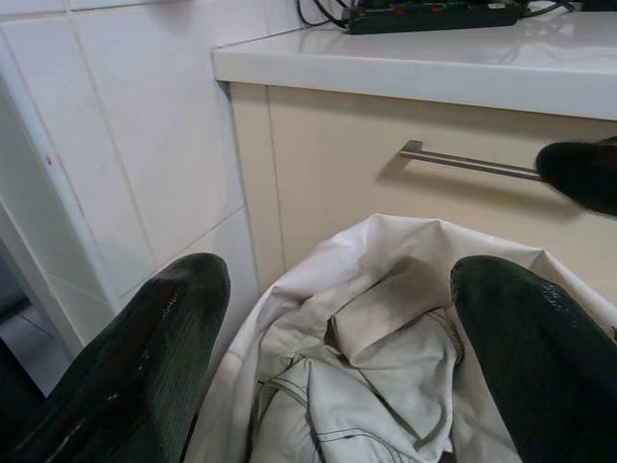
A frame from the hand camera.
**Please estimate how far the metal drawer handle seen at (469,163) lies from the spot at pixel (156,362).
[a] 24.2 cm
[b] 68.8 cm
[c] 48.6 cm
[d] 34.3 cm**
[d]

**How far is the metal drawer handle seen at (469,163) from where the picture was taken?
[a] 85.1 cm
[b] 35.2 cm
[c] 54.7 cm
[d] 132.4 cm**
[b]

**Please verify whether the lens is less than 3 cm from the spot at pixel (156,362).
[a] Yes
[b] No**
[b]

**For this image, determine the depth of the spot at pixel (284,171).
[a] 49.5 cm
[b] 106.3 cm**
[a]

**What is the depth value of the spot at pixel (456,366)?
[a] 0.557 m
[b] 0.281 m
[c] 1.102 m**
[b]

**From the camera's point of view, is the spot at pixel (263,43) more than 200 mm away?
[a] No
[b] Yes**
[b]

